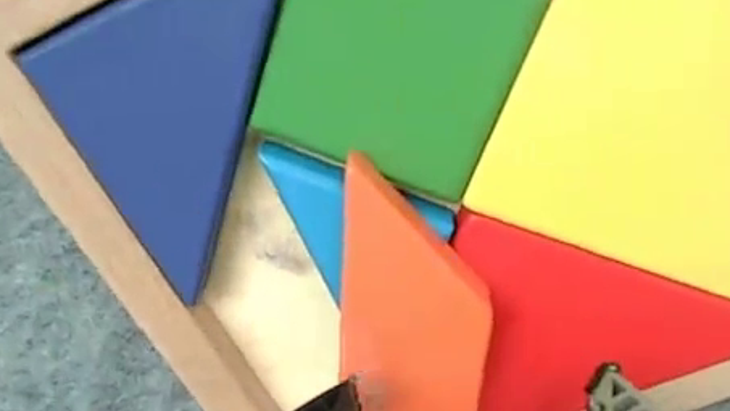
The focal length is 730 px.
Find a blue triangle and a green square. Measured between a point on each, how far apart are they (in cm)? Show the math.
Blue triangle: at (147, 78), depth: about 11.1 cm
Green square: at (405, 33), depth: about 10.7 cm
Difference in the image plane: about 3.9 cm
Depth difference = 11.1 - 10.7 = 0.4 cm
Total distance = sqrt(difference in the image plane^2 + depth difference^2) = sqrt(3.9^2 + 0.4^2) = 3.9 cm
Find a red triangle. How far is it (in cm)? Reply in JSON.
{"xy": [572, 310], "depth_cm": 13.0}
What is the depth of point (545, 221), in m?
0.122
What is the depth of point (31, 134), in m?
0.115
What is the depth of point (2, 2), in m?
0.105
